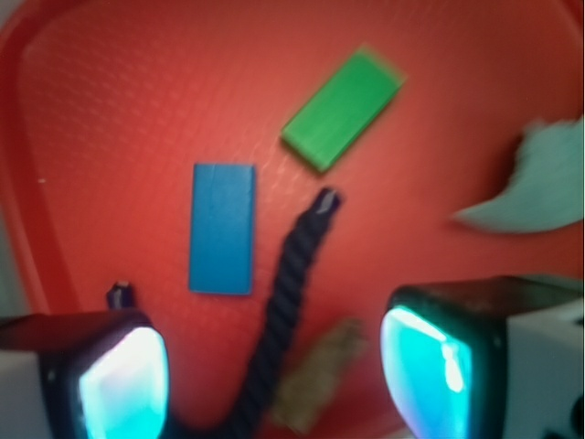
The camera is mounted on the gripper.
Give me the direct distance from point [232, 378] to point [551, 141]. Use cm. Roughly 21.6 centimeters.
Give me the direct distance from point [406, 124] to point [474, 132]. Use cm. Roughly 3.9 centimeters.
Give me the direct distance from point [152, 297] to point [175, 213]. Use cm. Roughly 4.5 centimeters.
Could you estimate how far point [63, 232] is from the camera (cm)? Roughly 15.4 centimeters.
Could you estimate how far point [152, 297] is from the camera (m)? Roughly 0.152 meters.
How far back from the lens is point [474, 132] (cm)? Roughly 15.8 centimeters.
